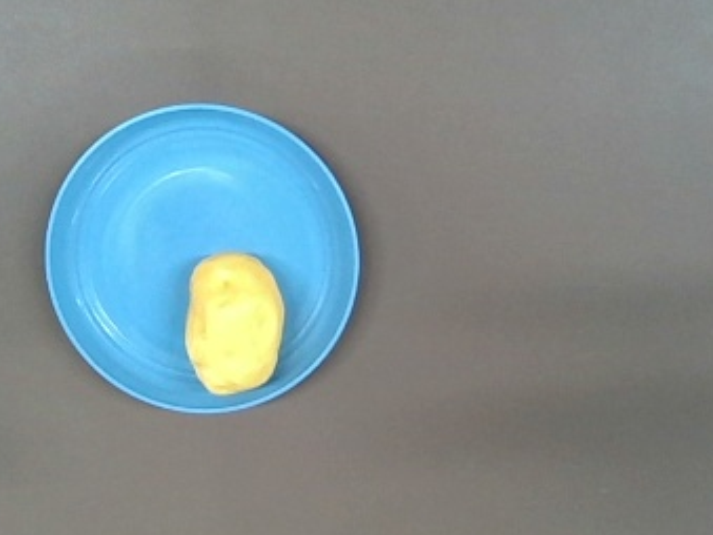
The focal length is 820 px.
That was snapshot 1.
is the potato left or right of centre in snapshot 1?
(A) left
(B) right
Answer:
(A)
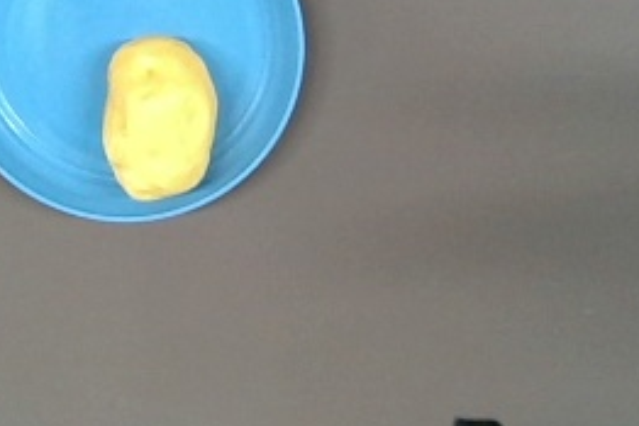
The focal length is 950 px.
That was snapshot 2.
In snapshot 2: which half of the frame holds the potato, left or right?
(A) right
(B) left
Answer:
(B)
